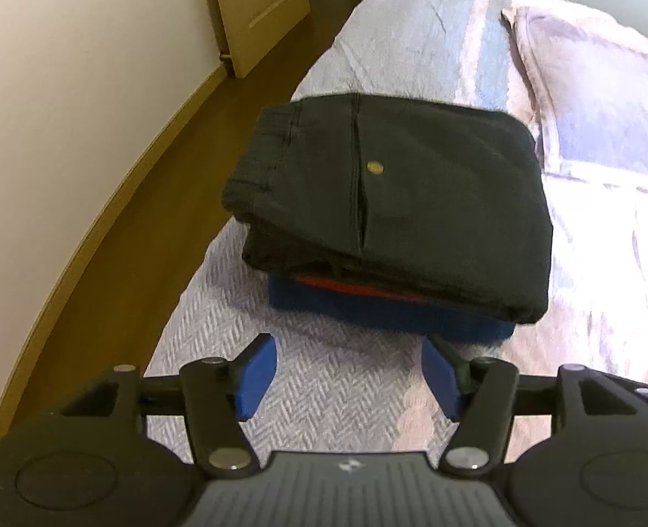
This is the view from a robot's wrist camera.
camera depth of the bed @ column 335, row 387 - 0.39 m.
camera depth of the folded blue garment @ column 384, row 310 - 0.43 m.
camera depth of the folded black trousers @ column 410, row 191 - 0.33 m.
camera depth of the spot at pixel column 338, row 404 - 0.38 m.
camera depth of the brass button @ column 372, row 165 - 0.34 m.
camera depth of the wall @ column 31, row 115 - 0.83 m.
